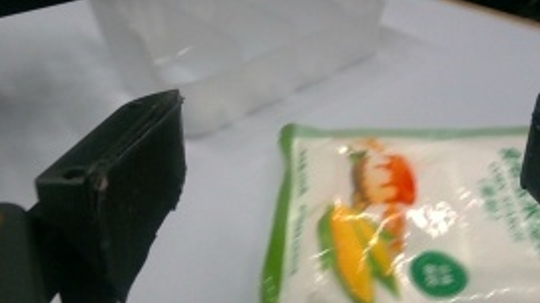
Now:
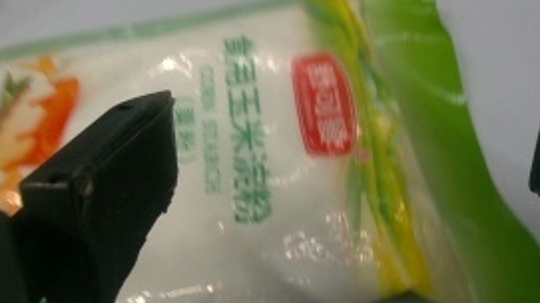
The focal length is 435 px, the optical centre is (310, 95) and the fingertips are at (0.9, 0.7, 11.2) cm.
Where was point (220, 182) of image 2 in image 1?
[523, 235]
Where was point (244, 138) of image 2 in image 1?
[533, 211]
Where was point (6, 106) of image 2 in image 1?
[359, 165]
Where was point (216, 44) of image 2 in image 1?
[494, 151]
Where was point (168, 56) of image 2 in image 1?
[464, 153]
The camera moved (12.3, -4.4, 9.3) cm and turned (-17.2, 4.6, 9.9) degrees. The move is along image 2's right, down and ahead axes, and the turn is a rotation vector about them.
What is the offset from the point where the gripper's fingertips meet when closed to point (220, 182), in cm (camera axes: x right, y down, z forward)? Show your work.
Match in image 1: (523, 235)
Lens distortion: small
Without the rotation = (523, 235) rotated by (17.2, -4.6, -9.9) degrees = (483, 65)
Shift in x = 483 - 220 = 263 px
Pixels from centre = 483 - 310 = 173 px
Depth = (focal length * move right - pixels from centre * move ahead) / shift = (435 * 12.3 - 173 * 9.3) / 263 = (5350.5 - 1608.9) / 263 = 3741.6 / 263 = 14.2 cm
Right of the camera = (x - centre x) * depth / focal length = (220 - 310) * 14.2 / 435 = -2.9 cm
Down from the camera = (y - centre y) * depth / focal length = (182 - 95) * 14.2 / 435 = 2.8 cm
From the fingertips = (right, down, depth) - fingertips = (-2.9, 2.8, 14.2) - (0.9, 0.7, 11.2) = (-3.8, 2.1, 3.0) cm
Between the fingers? no
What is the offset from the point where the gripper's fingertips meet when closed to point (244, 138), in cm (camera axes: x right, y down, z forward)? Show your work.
Match in image 1: (533, 211)
Lens distortion: small
Without the rotation = (533, 211) rotated by (17.2, -4.6, -9.9) degrees = (491, 42)
Shift in x = 491 - 244 = 247 px
Pixels from centre = 491 - 310 = 181 px
Depth = (focal length * move right - pixels from centre * move ahead) / shift = (435 * 12.3 - 181 * 9.3) / 247 = (5350.5 - 1683.3) / 247 = 3667.2 / 247 = 14.8 cm
Right of the camera = (x - centre x) * depth / focal length = (244 - 310) * 14.8 / 435 = -2.2 cm
Down from the camera = (y - centre y) * depth / focal length = (138 - 95) * 14.8 / 435 = 1.5 cm
From the fingertips = (right, down, depth) - fingertips = (-2.2, 1.5, 14.8) - (0.9, 0.7, 11.2) = (-3.1, 0.8, 3.6) cm
Between the fingers? no
